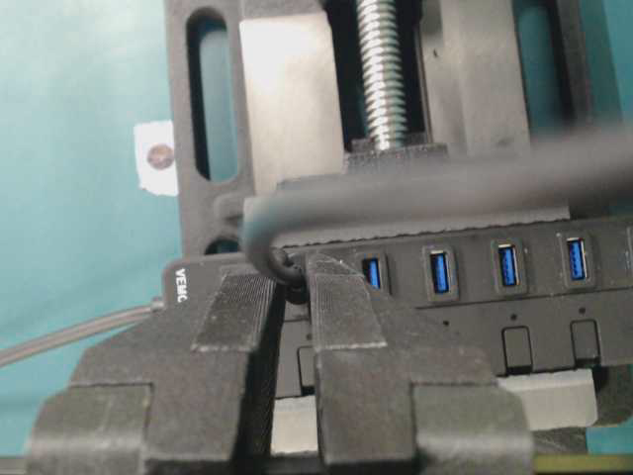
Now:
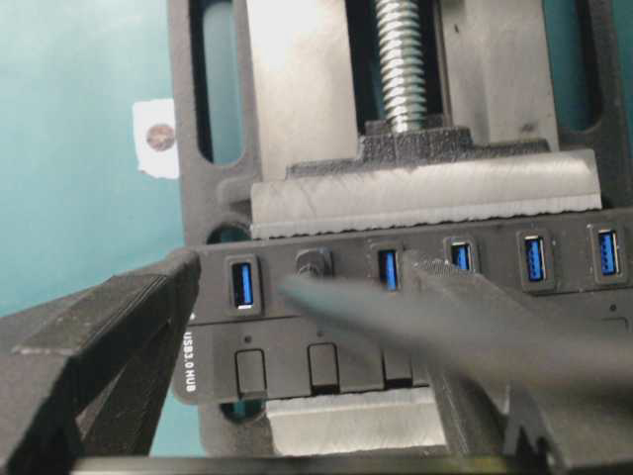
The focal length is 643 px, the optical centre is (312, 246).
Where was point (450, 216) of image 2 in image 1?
[429, 227]
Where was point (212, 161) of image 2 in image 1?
[209, 179]
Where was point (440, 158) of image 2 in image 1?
[419, 173]
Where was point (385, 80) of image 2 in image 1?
[368, 102]
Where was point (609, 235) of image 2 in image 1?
[578, 242]
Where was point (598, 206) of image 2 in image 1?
[567, 217]
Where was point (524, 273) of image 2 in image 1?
[499, 279]
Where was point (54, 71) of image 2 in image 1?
[60, 96]
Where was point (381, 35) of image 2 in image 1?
[364, 60]
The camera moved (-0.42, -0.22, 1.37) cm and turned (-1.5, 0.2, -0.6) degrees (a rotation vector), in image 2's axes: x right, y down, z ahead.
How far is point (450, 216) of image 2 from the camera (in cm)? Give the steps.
In image 1: (429, 227)
Lens distortion: small
Corrected for the turn = (429, 227) rotated by (1.5, -0.2, 0.6) degrees = (427, 211)
Shift in x = 427 - 450 = -23 px
Pixels from centre = 427 - 312 = 115 px
Depth = (focal length × move right - pixels from centre × move ahead) / shift = (643 × (-0.42) - 115 × 1.37) / (-23) = (-270.06 - 157.55) / (-23) = -427.61 / (-23) = 18.6 cm
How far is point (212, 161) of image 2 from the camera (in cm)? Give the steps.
In image 1: (209, 179)
Lens distortion: small
Corrected for the turn = (209, 179) rotated by (1.5, -0.2, 0.6) degrees = (207, 161)
Shift in x = 207 - 212 = -5 px, too small to triangulate
Depth ≈ 23.9 cm
